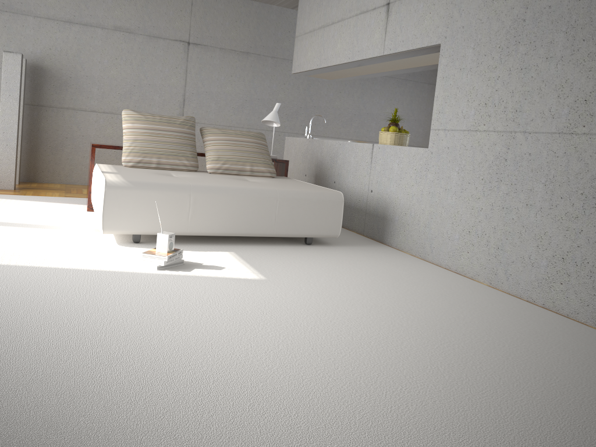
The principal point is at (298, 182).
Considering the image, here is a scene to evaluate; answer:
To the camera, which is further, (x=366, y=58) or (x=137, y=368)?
(x=366, y=58)

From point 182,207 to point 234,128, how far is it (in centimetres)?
436

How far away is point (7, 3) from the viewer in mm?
6971

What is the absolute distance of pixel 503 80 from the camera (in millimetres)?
3957

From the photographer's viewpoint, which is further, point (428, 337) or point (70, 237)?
point (70, 237)

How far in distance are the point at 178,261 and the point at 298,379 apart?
1.78m

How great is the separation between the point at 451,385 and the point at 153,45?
22.8ft

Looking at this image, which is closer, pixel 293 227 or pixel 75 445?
pixel 75 445

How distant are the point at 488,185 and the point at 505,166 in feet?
0.73

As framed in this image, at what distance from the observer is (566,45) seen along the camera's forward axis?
11.4ft

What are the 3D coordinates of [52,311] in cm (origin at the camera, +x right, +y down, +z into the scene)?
(-121, 64, 254)

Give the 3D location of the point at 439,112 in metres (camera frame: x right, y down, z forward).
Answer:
(1.27, -0.63, 4.62)

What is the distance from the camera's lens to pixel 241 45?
8.34 metres

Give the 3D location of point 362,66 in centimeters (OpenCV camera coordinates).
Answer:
(80, -144, 635)

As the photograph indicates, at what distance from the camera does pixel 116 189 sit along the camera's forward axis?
400cm

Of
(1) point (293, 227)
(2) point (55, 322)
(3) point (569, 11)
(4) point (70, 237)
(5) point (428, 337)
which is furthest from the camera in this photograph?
(1) point (293, 227)

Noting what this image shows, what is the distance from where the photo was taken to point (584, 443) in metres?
1.81

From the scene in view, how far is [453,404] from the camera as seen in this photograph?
2003 millimetres

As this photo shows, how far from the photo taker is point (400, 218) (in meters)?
5.06

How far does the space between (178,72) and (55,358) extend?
6.47 m

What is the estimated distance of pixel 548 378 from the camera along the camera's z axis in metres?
2.34

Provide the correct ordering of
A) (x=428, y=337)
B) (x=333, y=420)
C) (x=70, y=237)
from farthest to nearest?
(x=70, y=237) > (x=428, y=337) > (x=333, y=420)

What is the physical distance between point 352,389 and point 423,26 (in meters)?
3.81
